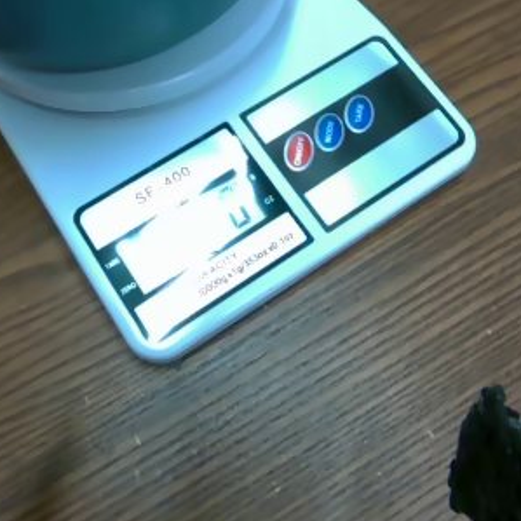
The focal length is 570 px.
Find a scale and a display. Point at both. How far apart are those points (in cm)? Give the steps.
Scale: pixel (222, 157), depth ≈ 21.1 cm
Display: pixel (187, 232), depth ≈ 20.2 cm
Gap in the image plane ≈ 3.1 cm
Depth gap = 21.1 - 20.2 = 0.9 cm
Straight-line distance = sqrt(gap in the image plane^2 + depth gap^2) = sqrt(3.1^2 + 0.9^2) = 3.2 cm
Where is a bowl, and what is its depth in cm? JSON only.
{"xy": [86, 16], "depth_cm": 15.9}
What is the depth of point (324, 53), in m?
0.224
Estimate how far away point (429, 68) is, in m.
0.245
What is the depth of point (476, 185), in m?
0.223
